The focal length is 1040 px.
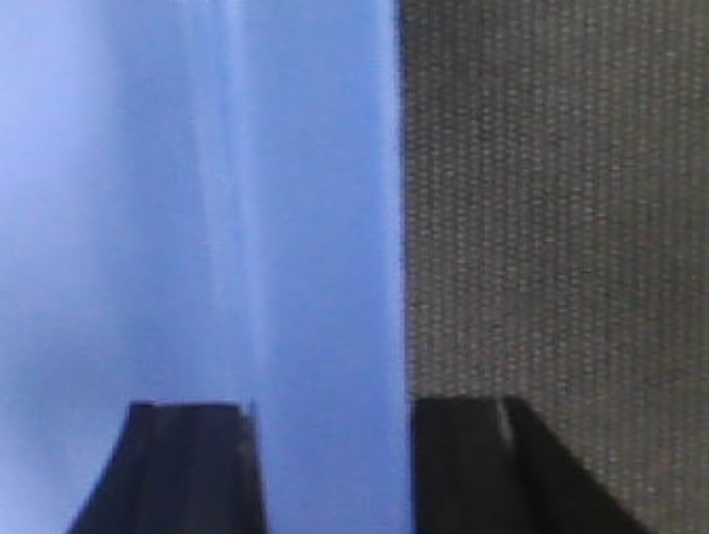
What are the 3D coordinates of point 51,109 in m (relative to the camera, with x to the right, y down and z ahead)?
(-0.043, -0.022, 0.146)

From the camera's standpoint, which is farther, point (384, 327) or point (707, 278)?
point (707, 278)

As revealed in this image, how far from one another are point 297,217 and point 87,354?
3.19 inches

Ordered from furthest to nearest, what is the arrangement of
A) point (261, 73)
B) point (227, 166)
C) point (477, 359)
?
point (477, 359) → point (227, 166) → point (261, 73)

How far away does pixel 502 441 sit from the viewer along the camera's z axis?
4.00 inches

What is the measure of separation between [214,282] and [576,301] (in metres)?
0.08

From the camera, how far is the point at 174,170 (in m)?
0.15

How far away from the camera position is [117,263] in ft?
0.50

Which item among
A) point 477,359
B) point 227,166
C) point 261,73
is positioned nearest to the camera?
point 261,73

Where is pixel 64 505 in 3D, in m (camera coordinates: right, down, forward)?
(-0.045, 0.037, 0.164)

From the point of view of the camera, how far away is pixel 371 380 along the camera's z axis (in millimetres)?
91

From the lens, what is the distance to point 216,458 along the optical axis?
9.7 centimetres

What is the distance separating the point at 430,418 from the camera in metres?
0.10

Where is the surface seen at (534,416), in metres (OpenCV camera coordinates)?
(0.018, 0.015, 0.106)

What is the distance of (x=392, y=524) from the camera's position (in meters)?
0.10

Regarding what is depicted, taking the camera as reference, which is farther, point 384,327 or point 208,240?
point 208,240

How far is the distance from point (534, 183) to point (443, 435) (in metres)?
0.10

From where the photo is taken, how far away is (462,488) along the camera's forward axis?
0.10 m

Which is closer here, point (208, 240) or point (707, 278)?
point (208, 240)

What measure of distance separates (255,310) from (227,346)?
0.223 feet

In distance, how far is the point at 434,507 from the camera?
3.66 inches

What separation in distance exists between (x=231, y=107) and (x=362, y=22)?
0.01 m

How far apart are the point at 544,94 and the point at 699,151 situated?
0.112 feet
